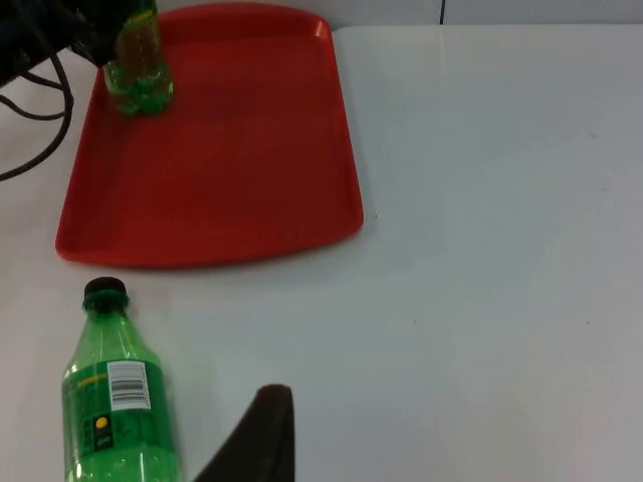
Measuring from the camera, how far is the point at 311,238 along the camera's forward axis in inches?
19.68

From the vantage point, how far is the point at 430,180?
55.8cm

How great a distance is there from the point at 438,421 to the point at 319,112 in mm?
347

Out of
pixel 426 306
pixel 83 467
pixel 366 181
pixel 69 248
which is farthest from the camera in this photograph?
pixel 366 181

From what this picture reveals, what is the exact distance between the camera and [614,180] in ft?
1.797

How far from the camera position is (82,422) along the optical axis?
0.365 metres

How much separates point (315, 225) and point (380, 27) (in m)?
0.328

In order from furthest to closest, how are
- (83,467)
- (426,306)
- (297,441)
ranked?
(426,306)
(297,441)
(83,467)

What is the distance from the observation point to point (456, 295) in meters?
0.474

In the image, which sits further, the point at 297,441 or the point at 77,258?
the point at 77,258

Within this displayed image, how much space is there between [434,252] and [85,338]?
273 mm

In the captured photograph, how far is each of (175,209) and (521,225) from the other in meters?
0.301

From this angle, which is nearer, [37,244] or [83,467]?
[83,467]

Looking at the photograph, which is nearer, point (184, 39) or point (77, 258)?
point (77, 258)

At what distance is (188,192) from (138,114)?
5.28 inches

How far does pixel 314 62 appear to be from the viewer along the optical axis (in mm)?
685

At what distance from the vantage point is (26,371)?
0.448 m

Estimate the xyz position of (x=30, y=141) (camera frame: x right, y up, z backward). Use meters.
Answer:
(-0.291, 0.118, -0.620)

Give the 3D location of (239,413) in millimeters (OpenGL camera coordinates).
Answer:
(-55, -106, -419)

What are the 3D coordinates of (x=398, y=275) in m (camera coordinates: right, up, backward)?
(0.062, -0.014, -0.489)

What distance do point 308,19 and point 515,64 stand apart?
0.239 m

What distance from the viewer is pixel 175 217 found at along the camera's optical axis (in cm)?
54.0

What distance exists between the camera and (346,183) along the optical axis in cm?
55.4
